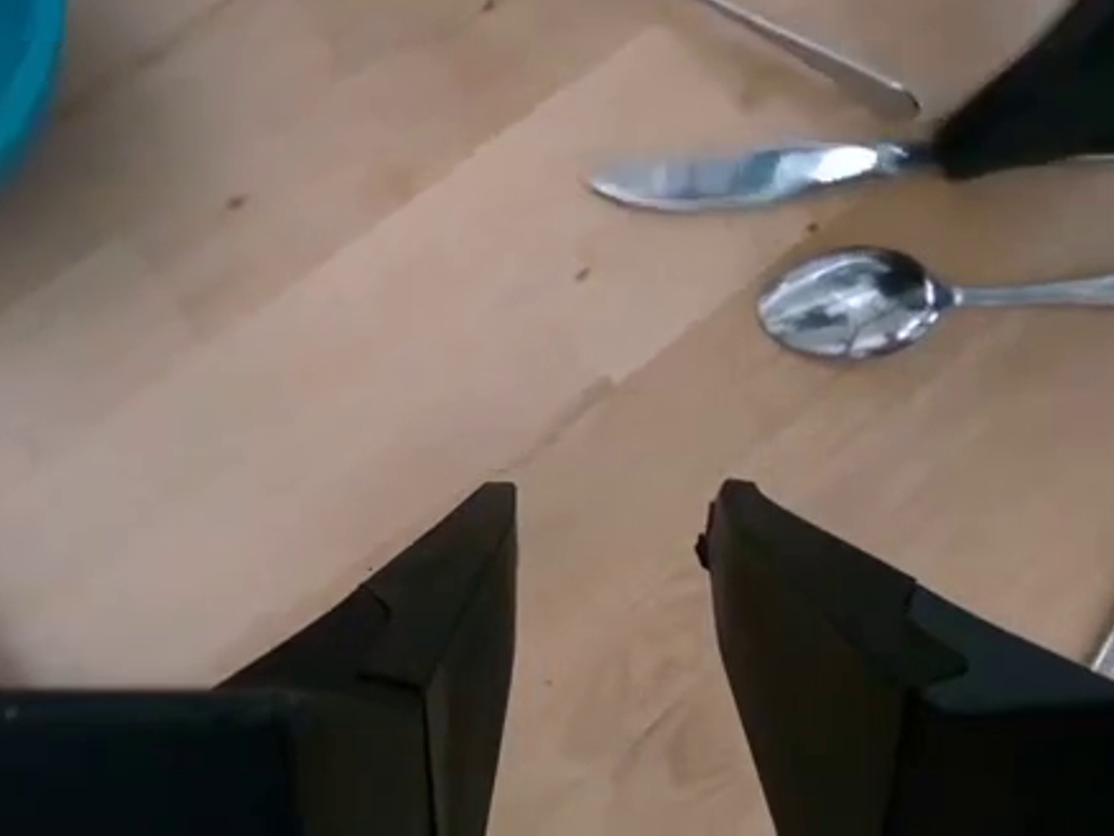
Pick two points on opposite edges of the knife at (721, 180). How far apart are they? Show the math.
Actual span ≈ 12.1 cm
Endpoints: (604, 195), (925, 156)
Span in the image = sqrt((925 - 604)^2 + (195 - 156)^2) = 323 px
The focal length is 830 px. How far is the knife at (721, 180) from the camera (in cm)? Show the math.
Depth = focal length * actual span / span in the image = 830 * 12.1 / 323 = 31.1 cm
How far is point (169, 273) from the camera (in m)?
0.272
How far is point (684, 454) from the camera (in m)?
0.283
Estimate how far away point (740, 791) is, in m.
0.274
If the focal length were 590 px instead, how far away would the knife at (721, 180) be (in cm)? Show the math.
Depth = focal length * actual span / span in the image = 590 * 12.1 / 323 = 22.1 cm
